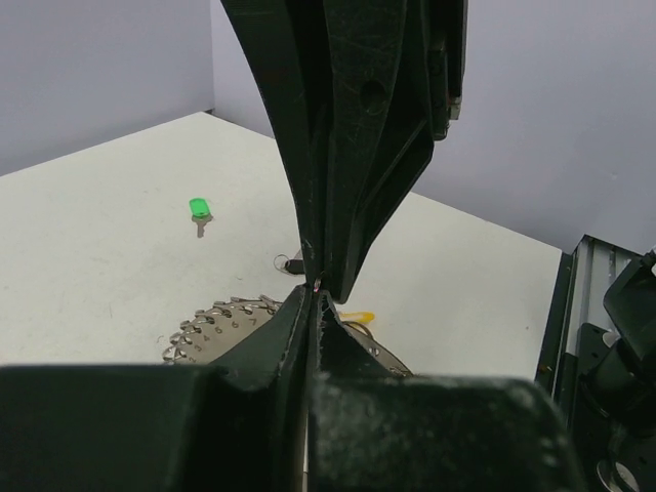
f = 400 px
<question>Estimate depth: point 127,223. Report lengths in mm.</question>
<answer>500 millimetres, roughly.</answer>
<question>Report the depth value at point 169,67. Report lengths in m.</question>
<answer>The camera is 0.715 metres from point 169,67.</answer>
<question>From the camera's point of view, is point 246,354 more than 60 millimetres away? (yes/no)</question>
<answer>Yes.</answer>
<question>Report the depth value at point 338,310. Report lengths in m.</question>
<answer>Depth: 0.429 metres.</answer>
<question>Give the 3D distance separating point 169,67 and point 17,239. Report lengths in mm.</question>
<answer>It's about 416 millimetres.</answer>
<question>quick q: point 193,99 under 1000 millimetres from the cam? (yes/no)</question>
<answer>Yes.</answer>
